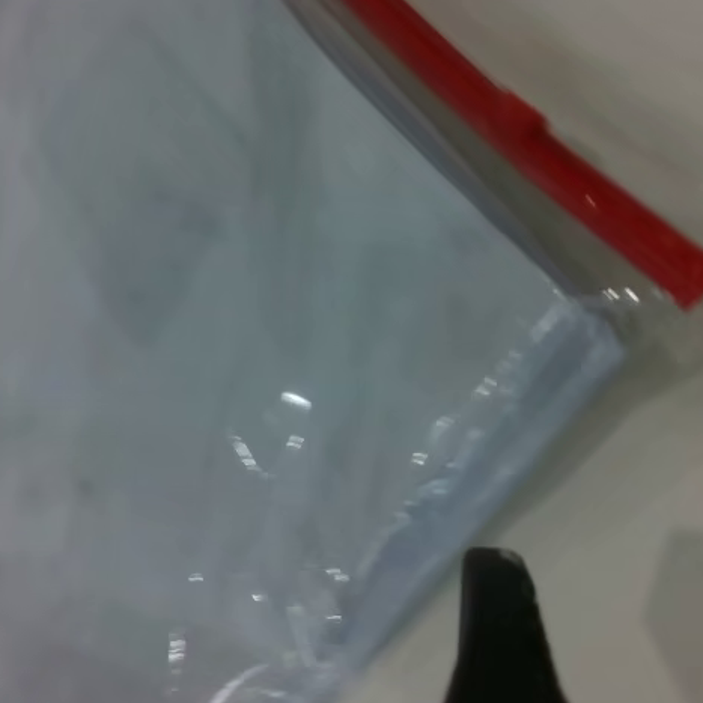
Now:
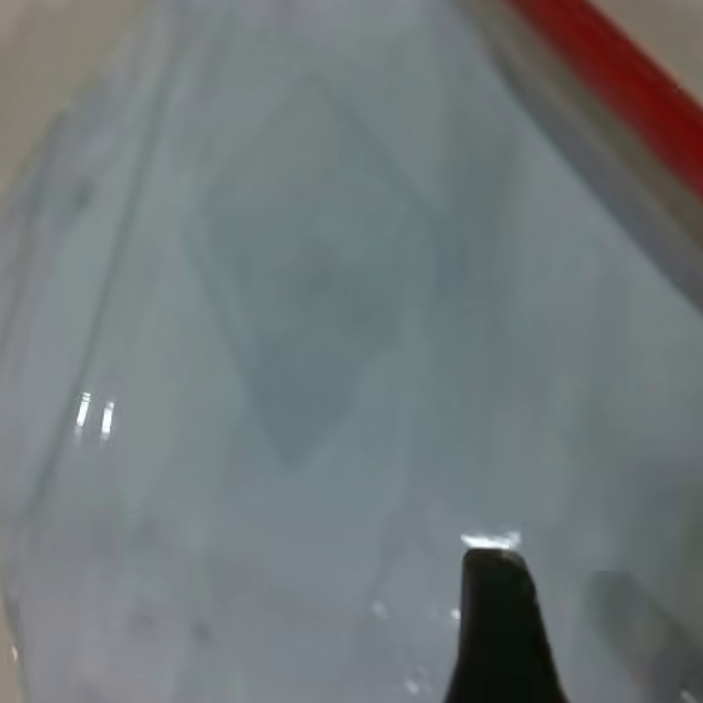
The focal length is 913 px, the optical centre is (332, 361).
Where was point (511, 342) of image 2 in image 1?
[313, 222]
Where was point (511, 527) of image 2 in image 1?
[328, 359]
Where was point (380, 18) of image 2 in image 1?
out of view
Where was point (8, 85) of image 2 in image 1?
out of view
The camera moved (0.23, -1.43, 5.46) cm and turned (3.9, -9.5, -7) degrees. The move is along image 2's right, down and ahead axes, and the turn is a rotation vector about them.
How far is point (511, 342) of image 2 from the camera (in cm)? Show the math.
Same point in image 1: (313, 222)
Lens distortion: small
Corrected for the turn = (313, 222) rotated by (-3.9, 9.5, 7) degrees = (478, 292)
Disparity in y = 292 - 342 = -50 px
Pixels from centre = 292 - 361 = -69 px
Depth = (focal length * move down - pixels from centre * move ahead) / disparity = (913 * (-1.43) - (-69) * 5.46) / (-50) = (-1305.59 - (-376.74)) / (-50) = -928.85 / (-50) = 18.6 cm
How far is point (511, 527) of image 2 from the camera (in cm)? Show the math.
Same point in image 1: (328, 359)
Lens distortion: small
Corrected for the turn = (328, 359) rotated by (-3.9, 9.5, 7) degrees = (477, 430)
Disparity in y = 430 - 527 = -97 px
Pixels from centre = 430 - 361 = 69 px
Depth = (focal length * move down - pixels from centre * move ahead) / disparity = (913 * (-1.43) - 69 * 5.46) / (-97) = (-1305.59 - 376.74) / (-97) = -1682.33 / (-97) = 17.3 cm
